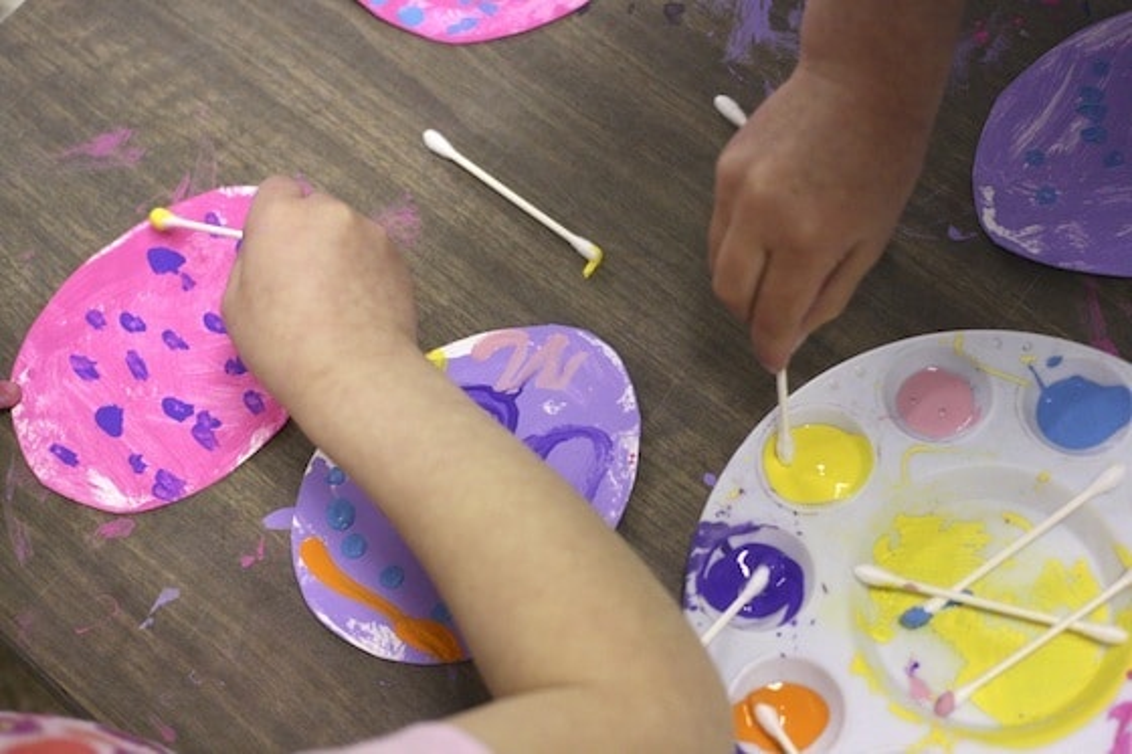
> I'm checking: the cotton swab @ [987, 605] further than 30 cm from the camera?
Yes
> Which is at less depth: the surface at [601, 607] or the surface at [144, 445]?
The surface at [601, 607], I think.
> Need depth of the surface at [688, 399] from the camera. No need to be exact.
It's about 56 cm away.
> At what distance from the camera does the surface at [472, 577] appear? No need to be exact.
Roughly 49 cm from the viewpoint.
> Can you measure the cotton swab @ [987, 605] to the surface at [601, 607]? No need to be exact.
About 11 cm apart.
